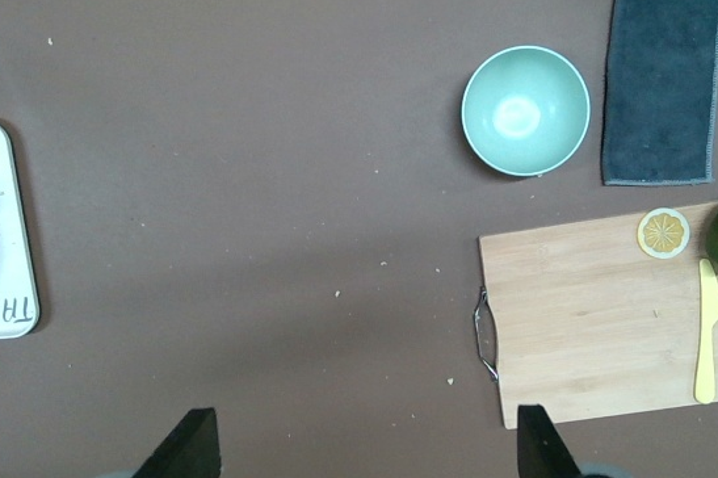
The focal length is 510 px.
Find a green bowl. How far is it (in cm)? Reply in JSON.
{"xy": [527, 99], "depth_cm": 56.4}
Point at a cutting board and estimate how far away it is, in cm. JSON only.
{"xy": [597, 318], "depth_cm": 58.9}
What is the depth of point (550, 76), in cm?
54.3
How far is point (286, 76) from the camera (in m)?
0.578
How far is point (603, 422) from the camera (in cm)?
60.6
